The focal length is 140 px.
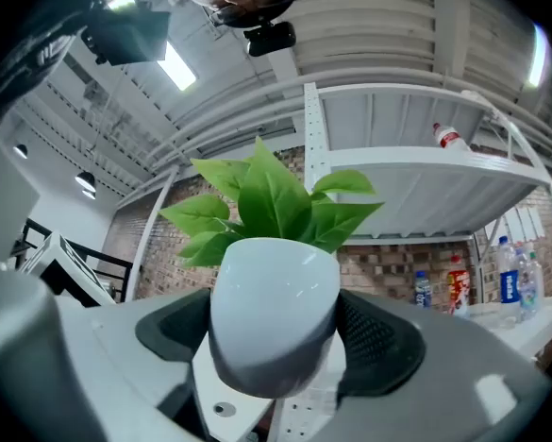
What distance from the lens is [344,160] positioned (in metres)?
0.261

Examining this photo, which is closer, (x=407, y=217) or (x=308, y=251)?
(x=308, y=251)

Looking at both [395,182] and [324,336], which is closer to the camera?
[324,336]

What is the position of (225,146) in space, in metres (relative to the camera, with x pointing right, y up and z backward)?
(-0.770, 1.143, -1.975)

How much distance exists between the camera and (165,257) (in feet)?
4.419

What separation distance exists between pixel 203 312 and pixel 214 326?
0.036ft

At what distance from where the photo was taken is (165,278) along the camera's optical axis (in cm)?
121.1

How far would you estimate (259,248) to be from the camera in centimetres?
6.6

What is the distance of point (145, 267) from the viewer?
1.450 meters

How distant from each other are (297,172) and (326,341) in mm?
1198

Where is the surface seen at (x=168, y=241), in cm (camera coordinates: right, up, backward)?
(-127.5, -24.5, -144.4)

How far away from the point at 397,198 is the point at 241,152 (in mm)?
1837

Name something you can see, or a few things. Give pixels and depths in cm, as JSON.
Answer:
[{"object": "round white pot", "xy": [274, 318], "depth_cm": 5.5}]

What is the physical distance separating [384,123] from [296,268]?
833 millimetres

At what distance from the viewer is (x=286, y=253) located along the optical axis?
6.3 cm

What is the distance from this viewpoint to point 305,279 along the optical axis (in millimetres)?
62

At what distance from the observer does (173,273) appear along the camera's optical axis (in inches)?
46.89

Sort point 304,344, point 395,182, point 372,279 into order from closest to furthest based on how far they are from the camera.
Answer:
point 304,344
point 395,182
point 372,279
